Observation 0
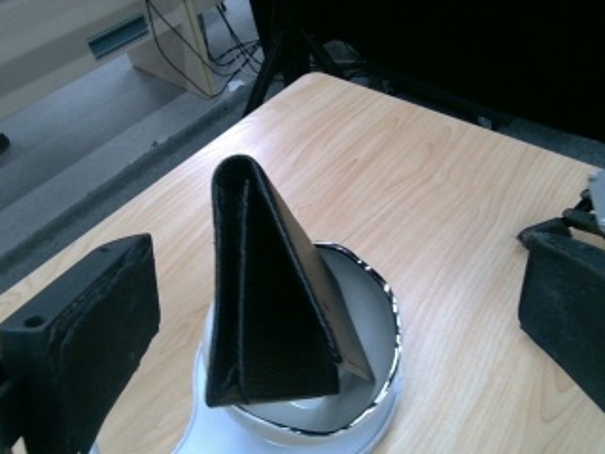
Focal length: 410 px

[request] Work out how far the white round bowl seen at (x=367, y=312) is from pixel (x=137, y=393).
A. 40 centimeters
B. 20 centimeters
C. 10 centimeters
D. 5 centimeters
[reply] B.
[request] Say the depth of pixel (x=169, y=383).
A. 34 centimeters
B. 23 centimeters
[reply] A.
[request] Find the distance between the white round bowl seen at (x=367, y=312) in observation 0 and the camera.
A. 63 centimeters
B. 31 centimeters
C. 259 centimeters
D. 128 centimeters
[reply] B.
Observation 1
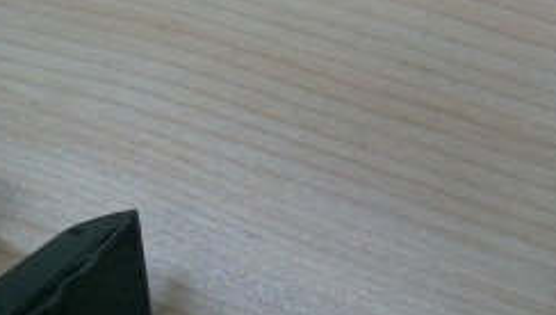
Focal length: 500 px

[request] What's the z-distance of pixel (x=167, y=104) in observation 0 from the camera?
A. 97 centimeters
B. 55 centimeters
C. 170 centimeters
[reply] C.
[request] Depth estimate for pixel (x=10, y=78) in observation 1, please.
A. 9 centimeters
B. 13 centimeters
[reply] B.
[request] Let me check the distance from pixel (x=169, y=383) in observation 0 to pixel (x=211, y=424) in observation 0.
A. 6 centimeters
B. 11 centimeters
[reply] A.
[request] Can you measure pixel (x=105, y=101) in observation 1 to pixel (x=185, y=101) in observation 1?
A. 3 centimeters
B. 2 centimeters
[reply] B.
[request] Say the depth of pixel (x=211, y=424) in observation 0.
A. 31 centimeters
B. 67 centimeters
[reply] A.
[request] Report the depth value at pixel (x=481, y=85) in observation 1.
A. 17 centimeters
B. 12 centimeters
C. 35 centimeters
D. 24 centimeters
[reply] B.
